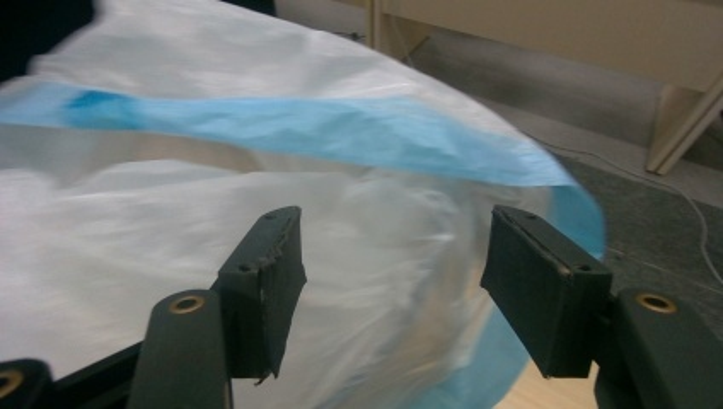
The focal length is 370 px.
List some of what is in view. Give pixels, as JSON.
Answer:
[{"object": "bag", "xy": [171, 205]}]

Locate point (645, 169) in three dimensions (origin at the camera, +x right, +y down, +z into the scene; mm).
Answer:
(1060, -132, 1370)

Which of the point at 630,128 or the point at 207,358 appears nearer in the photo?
the point at 207,358

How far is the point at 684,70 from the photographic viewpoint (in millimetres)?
1121

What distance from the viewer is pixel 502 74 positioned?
5.895 feet

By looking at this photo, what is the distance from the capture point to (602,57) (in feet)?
3.969

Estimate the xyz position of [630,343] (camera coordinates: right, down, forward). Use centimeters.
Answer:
(4.3, 2.2, 5.8)

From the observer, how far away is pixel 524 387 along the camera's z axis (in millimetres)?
327

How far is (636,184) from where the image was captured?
1322 millimetres

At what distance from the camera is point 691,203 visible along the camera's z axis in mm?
1265

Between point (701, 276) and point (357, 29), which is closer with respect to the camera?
point (701, 276)

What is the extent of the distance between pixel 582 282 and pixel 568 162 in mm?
1539

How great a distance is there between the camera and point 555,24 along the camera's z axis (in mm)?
1217

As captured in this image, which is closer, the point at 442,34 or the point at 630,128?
the point at 630,128

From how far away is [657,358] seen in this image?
0.171 feet

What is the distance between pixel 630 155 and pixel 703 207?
0.946ft

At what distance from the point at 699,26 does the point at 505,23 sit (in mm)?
530
